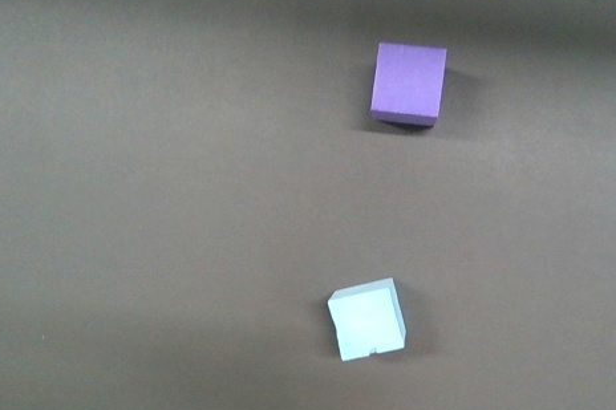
In reality, the purple block is 6.0 centimetres wide.
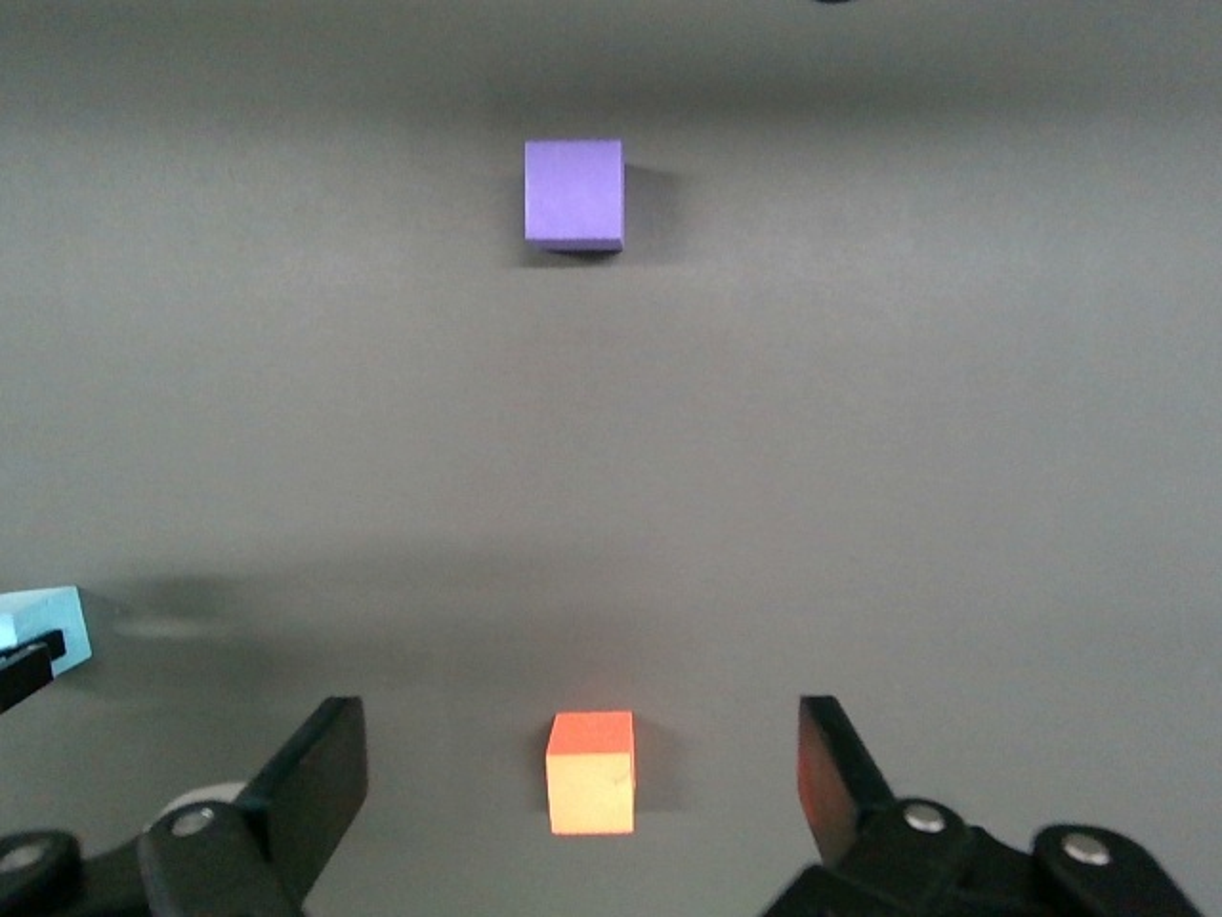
In reality, the orange block at 592,749 is 6.3 centimetres wide.
